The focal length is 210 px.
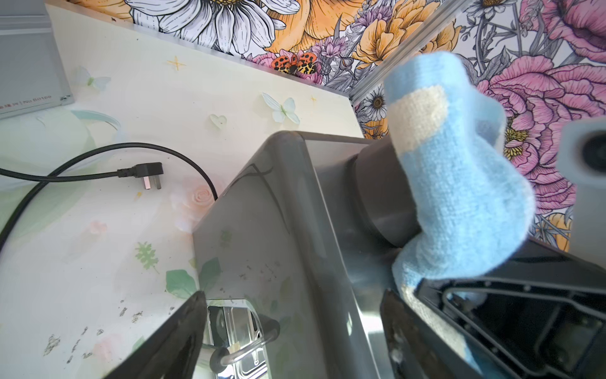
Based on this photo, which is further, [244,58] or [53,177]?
[244,58]

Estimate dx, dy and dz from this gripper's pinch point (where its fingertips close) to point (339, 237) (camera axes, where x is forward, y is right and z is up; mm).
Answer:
(32, 25, 20)

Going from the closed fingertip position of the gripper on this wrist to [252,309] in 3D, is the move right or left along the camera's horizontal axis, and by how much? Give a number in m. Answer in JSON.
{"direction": "left", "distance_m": 0.036}

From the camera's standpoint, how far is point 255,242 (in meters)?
0.16

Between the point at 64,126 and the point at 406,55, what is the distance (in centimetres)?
86.3

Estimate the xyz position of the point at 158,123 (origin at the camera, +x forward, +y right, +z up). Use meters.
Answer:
(0.369, -0.239, 0.097)

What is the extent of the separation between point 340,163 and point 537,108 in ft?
2.11

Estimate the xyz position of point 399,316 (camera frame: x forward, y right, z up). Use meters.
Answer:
(0.081, 0.039, -0.047)

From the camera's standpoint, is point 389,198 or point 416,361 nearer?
point 416,361

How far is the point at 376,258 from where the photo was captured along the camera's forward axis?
136 millimetres

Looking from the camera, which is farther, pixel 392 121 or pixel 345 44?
pixel 345 44

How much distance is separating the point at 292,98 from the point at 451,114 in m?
0.57

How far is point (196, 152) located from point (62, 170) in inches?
6.66

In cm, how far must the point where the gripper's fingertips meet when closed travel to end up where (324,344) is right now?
3.4

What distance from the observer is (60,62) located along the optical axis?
0.26 m

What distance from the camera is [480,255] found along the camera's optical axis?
0.306 ft

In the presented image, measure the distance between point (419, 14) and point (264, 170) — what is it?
0.75 metres

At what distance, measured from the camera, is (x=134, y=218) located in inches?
11.76

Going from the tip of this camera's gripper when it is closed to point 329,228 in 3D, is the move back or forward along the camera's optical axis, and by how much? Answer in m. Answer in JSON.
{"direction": "forward", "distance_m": 0.031}

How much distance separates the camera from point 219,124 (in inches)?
17.28

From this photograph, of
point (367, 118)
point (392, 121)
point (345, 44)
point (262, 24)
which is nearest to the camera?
point (392, 121)

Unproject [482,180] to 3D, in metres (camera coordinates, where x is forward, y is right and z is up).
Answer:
(0.088, 0.077, 0.001)

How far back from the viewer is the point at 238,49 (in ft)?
1.81

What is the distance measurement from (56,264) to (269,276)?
0.893ft

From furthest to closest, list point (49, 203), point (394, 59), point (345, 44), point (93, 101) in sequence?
1. point (394, 59)
2. point (345, 44)
3. point (93, 101)
4. point (49, 203)

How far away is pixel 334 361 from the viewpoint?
10.6 centimetres

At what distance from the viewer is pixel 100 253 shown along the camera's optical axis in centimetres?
26.6
